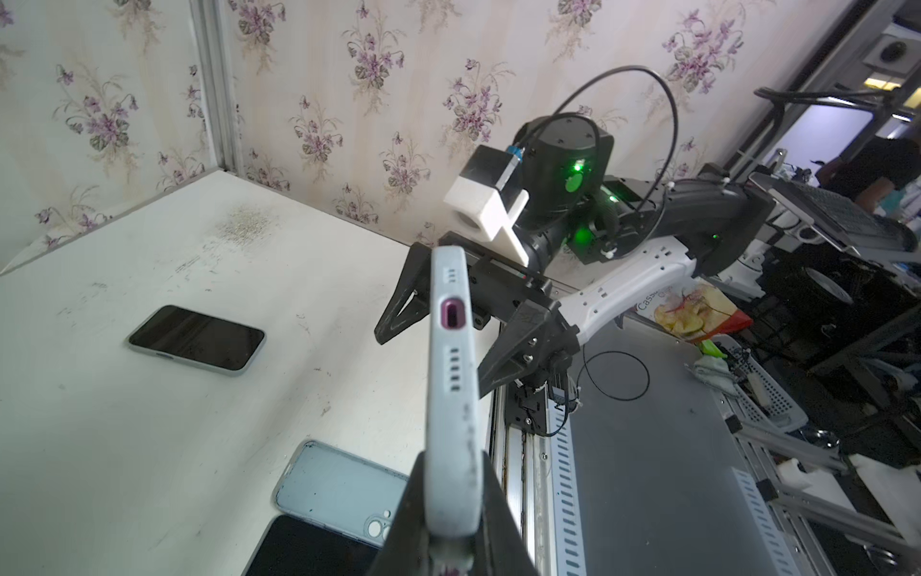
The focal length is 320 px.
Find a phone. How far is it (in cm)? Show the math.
Pixel: (180, 334)
Opposite edges: (189, 364), (202, 313)
Span in the image = √((202 - 189)² + (364 - 313)²) = 53 px
Physical span ≈ 7.5 cm
Depth = focal length × physical span / span in the image = 320 × 7.5 / 53 = 45.3 cm
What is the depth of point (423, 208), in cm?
79.9
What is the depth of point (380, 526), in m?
0.375
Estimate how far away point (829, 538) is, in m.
0.564
